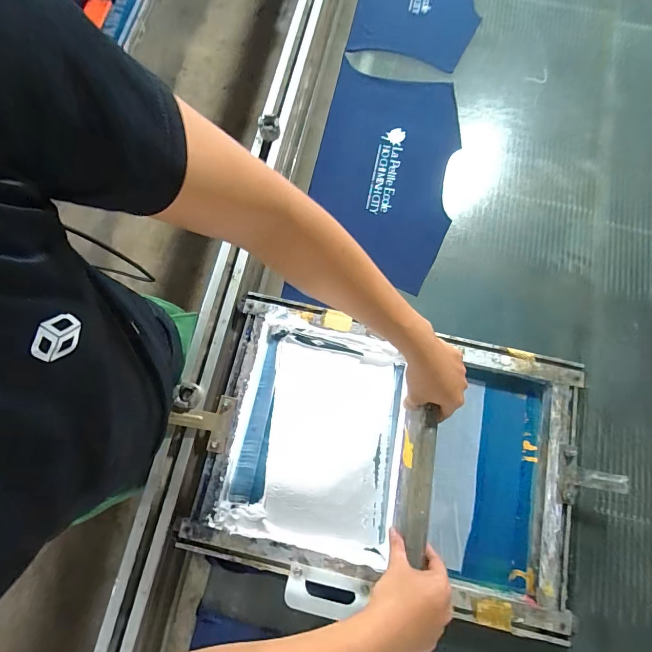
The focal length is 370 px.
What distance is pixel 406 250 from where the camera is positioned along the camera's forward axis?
72.8 centimetres

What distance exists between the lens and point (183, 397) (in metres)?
0.57

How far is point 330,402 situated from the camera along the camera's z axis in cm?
62.2

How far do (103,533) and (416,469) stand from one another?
1.27 m

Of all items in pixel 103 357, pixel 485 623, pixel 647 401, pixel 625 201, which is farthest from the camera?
pixel 625 201

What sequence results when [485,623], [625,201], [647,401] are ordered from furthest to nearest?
[625,201] > [647,401] > [485,623]

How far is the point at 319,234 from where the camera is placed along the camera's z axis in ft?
1.13

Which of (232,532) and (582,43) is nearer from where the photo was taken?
(232,532)

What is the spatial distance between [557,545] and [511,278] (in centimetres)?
42.6

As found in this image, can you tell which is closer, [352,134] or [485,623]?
[485,623]

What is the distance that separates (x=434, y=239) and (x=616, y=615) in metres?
0.65

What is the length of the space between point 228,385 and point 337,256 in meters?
0.33

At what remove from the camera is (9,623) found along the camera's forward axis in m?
1.05

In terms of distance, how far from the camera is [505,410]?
60.6cm

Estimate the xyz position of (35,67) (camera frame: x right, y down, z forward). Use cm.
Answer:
(-12.0, -10.7, 15.3)

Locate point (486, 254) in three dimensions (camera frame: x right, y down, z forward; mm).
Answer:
(293, -131, 675)

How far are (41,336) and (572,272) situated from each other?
770 millimetres

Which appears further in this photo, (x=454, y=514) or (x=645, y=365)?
(x=645, y=365)

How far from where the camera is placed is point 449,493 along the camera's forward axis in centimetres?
58.0

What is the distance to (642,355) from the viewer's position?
2.094ft

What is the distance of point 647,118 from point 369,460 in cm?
85.1

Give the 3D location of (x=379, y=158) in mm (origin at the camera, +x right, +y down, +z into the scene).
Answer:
(105, -334, 733)

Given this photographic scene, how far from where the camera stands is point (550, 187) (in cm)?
69.3
